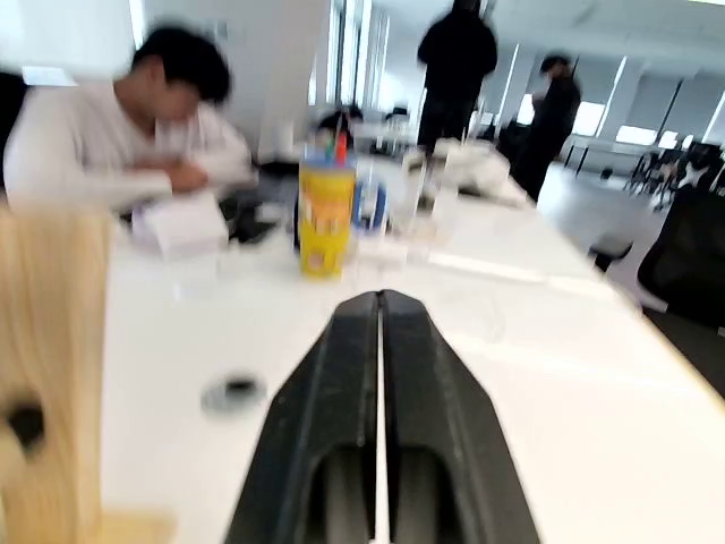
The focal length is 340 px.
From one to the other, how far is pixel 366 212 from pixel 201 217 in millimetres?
294

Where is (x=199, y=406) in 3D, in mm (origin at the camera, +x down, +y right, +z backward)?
(109, -156, -317)

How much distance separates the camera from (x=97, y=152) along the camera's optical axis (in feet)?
2.62

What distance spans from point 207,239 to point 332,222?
0.26 meters

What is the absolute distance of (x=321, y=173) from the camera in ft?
1.53

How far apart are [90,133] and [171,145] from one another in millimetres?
287

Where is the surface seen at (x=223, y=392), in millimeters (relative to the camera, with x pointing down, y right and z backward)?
(102, -141, -334)

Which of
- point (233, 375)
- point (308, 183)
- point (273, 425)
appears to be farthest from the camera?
point (308, 183)

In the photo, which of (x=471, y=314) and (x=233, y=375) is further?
(x=471, y=314)

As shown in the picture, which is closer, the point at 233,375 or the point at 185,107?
the point at 233,375

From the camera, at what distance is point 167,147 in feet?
3.38

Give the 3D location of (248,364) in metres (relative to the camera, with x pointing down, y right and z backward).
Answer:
(0.084, -0.132, -0.374)

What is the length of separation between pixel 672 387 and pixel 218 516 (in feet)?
1.72

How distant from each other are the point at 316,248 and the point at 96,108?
71.9 cm

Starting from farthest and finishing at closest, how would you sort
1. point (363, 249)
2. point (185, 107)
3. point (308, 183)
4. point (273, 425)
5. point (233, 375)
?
point (185, 107) > point (363, 249) > point (308, 183) > point (233, 375) > point (273, 425)

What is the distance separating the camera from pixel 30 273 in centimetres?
13.0

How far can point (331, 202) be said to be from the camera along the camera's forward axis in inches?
19.09

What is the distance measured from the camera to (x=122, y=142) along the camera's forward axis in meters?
0.88

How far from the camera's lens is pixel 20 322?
0.437 feet

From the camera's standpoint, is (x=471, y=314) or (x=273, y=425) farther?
(x=471, y=314)

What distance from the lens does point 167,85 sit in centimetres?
85.5

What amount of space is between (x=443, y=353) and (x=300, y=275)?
0.51 meters

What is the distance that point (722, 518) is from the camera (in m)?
0.28
